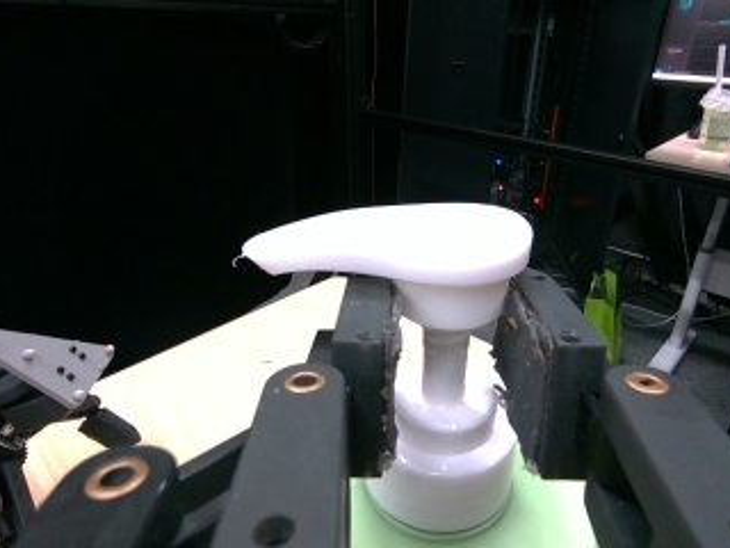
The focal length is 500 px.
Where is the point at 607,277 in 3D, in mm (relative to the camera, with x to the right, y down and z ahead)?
(722, 10, 1419)

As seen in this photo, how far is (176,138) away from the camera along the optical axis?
4.230 feet

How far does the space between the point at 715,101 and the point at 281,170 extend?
118.8 centimetres

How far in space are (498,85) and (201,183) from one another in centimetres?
94.3

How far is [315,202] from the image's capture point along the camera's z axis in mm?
1748

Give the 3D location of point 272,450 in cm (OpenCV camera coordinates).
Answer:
(-1.0, 2.0, 5.7)

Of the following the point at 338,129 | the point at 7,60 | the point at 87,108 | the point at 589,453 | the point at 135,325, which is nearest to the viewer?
the point at 589,453

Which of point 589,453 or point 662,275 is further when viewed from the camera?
point 662,275

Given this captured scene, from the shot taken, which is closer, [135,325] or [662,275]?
[135,325]

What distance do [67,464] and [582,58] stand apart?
193.9 cm

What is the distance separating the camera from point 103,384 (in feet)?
1.939

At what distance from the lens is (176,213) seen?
1.364 metres

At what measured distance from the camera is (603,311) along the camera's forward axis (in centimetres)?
136.7

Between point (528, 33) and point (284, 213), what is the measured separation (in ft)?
3.886

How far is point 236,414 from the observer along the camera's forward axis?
1.767ft

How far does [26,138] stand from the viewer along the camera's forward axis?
105.2cm

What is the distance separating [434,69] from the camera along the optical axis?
1.527 meters

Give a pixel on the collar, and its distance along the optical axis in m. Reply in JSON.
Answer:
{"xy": [441, 441], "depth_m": 0.132}
